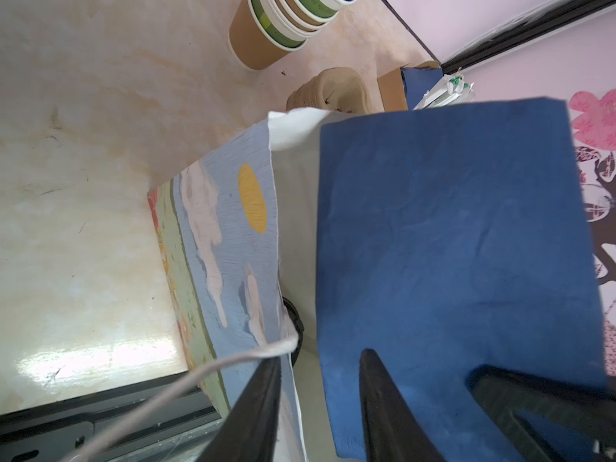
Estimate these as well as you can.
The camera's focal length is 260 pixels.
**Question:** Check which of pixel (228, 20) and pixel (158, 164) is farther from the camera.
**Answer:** Pixel (228, 20).

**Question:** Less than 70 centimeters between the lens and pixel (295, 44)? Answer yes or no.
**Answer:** Yes.

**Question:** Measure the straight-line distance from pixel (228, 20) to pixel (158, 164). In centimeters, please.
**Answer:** 21.7 centimeters.

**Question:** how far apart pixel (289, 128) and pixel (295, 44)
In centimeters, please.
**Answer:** 26.0 centimeters.

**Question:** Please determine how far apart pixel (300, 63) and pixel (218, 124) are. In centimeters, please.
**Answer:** 19.1 centimeters.

